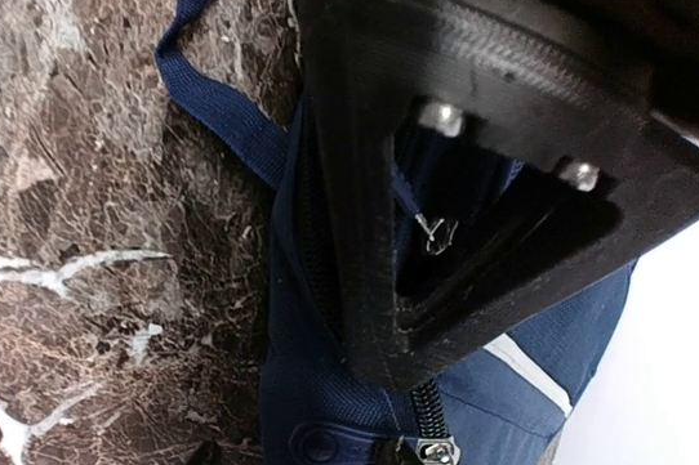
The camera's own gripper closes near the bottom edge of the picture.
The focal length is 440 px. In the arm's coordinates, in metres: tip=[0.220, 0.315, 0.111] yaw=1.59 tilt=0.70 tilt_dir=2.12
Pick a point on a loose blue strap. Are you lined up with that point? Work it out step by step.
Loose blue strap: at (195, 83)
Going straight down, the gripper lands at: (162, 344)
Offset right in the image ≈ 0.015 m
Offset up in the image ≈ 0.106 m
Image right, in the arm's axes = (cos(yaw), sin(yaw)) = (cos(1.59), sin(1.59)) = (-0.019, 1.000)
Image up, in the arm's axes = (-sin(yaw), cos(yaw)) = (-1.000, -0.019)
Move = offset right × image right + offset up × image up = 0.015 × (-0.019, 1.000) + 0.106 × (-1.000, -0.019) = (-0.106, 0.013) m
Goal = tip + move = (0.220, 0.315) + (-0.106, 0.013) = (0.114, 0.328) m
Distance to move = √((-0.106)² + 0.013²) = 0.107 m
Lined up (within 0.02 m)? 0.107 ≥ 0.02, so no
